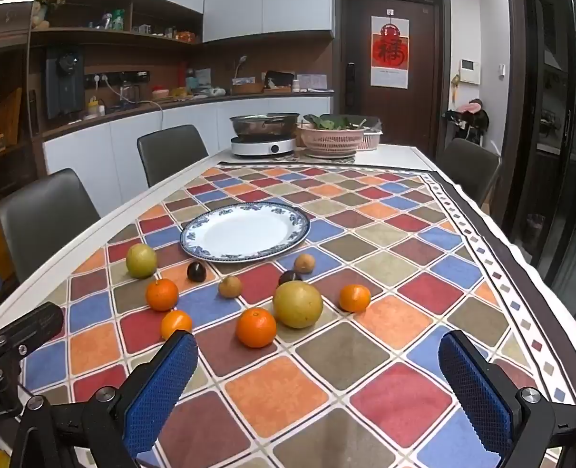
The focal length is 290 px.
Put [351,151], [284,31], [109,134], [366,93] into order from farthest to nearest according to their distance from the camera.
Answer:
[366,93], [284,31], [109,134], [351,151]

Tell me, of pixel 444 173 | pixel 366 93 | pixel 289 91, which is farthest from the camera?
pixel 366 93

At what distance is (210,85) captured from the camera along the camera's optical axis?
2296mm

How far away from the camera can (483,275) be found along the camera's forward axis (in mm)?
351

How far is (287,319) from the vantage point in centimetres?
27.7

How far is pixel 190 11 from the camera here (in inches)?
65.51

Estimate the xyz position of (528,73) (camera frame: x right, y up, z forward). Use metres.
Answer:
(1.524, 1.089, 1.215)

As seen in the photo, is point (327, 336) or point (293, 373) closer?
point (293, 373)

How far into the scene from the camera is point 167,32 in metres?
1.780

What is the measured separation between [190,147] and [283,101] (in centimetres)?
110.6

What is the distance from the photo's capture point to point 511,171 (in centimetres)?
155.1

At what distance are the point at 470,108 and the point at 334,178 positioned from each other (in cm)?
183.2

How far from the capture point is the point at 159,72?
188.7 centimetres

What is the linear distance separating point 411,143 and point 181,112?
1.911 metres

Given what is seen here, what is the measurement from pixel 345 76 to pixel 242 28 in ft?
3.153

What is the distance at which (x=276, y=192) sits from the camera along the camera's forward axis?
0.676 metres

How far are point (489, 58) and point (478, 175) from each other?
1.787 m

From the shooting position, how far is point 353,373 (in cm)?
23.7

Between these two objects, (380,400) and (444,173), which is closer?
(380,400)

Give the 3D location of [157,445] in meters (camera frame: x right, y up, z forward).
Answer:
(-0.110, -0.165, 0.172)

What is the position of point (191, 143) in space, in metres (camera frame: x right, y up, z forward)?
(-0.428, 0.395, 1.203)

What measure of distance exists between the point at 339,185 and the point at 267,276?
40.6 centimetres
